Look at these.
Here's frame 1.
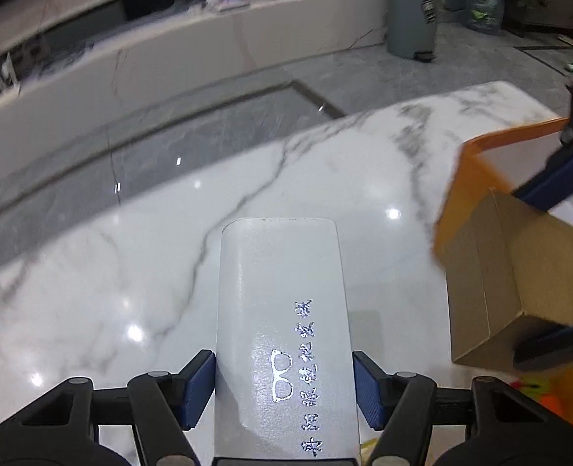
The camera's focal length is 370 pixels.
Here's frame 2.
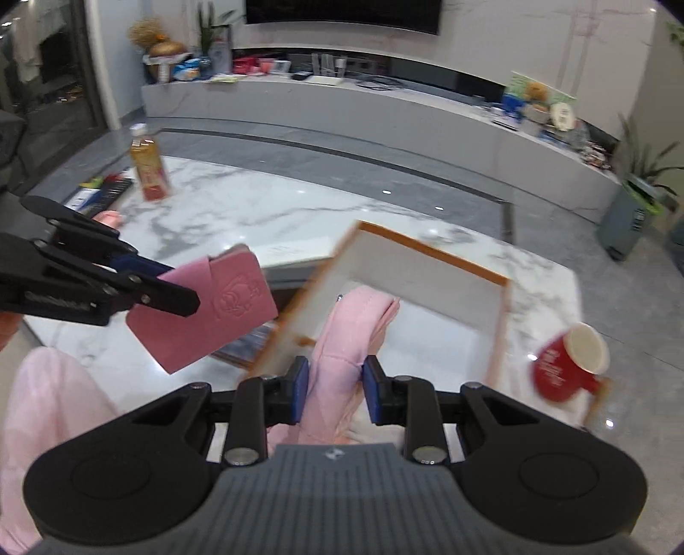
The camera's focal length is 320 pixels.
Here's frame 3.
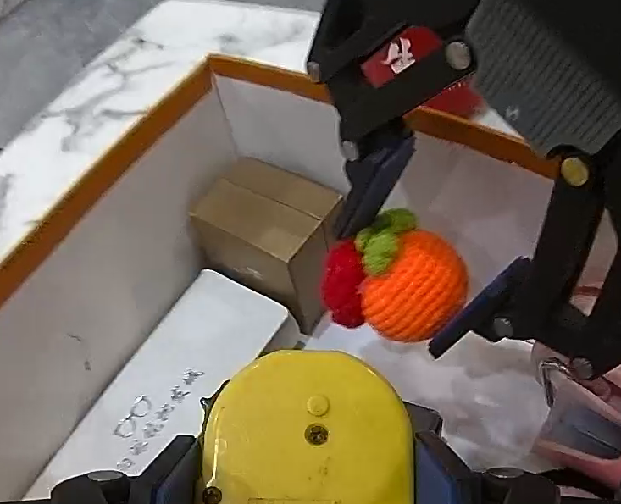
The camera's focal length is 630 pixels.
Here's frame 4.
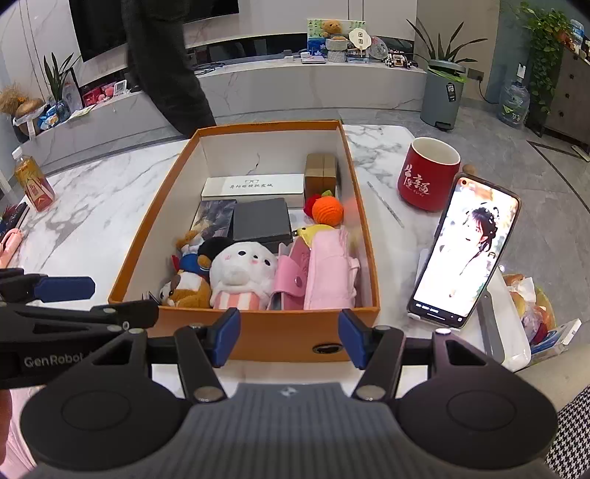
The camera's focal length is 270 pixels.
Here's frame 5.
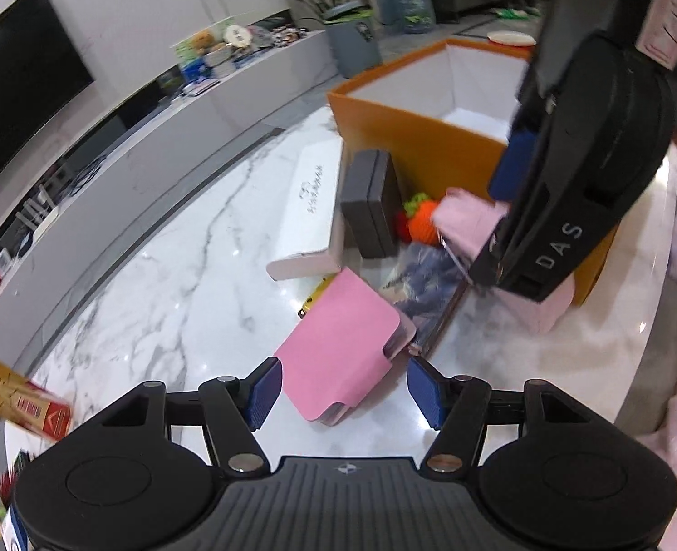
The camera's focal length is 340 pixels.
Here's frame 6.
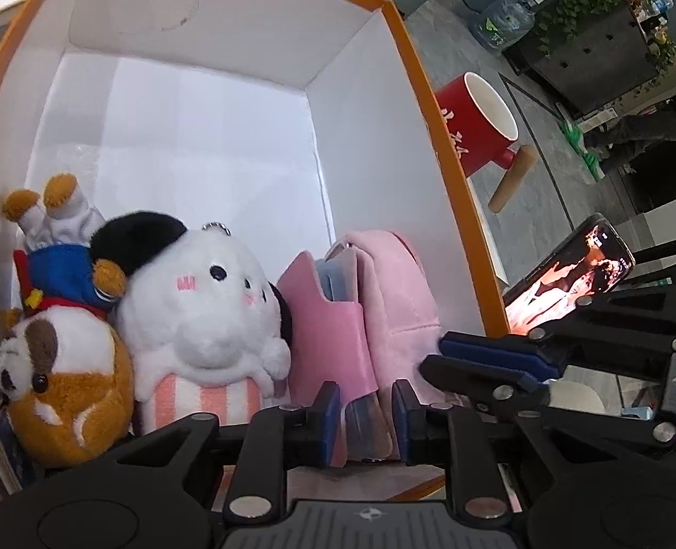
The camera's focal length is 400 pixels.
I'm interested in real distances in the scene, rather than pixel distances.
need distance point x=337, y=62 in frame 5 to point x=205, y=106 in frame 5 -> 753 millimetres.
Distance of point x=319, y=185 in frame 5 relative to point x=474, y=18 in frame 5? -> 2708 millimetres.
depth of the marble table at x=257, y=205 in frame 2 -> 635 millimetres.
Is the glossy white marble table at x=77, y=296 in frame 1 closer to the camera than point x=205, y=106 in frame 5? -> Yes.
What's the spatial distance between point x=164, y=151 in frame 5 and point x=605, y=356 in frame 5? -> 1674 millimetres.
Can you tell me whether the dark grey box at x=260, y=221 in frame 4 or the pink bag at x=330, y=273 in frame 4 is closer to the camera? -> The pink bag.
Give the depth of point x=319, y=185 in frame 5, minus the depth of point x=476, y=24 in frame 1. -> -1505 millimetres.
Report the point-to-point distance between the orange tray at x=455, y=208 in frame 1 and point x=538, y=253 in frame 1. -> 154 millimetres.
